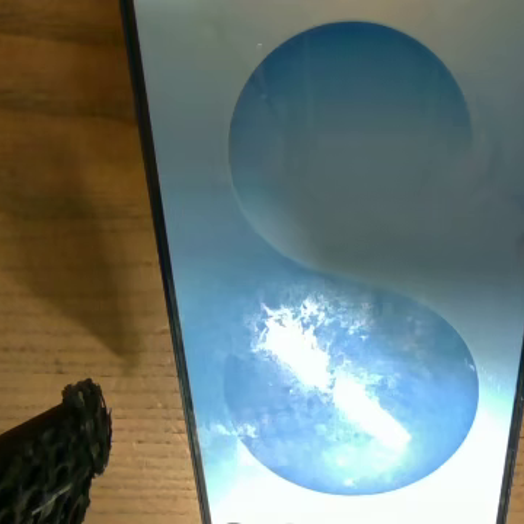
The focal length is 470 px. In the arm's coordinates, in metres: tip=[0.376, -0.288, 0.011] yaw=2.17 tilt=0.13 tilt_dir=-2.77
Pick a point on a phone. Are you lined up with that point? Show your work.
Phone: at (351, 121)
Going straight down, the gripper lands at: (322, 405)
Gap right in the image ≈ 0.005 m
Gap up in the image ≈ 0.059 m
Image right, in the arm's axes = (cos(yaw), sin(yaw)) = (cos(2.17), sin(2.17)) = (-0.564, 0.826)
Image up, in the arm's axes = (-sin(yaw), cos(yaw)) = (-0.826, -0.564)
Move = gap right × image right + gap up × image up = 0.005 × (-0.564, 0.826) + 0.059 × (-0.826, -0.564) = (-0.052, -0.029) m
New position = tip + move = (0.376, -0.288) + (-0.052, -0.029) = (0.324, -0.317) m
Length of the move = √((-0.052)² + (-0.029)²) = 0.060 m
Lined up (within 0.02 m)? 0.060 ≥ 0.02, so no
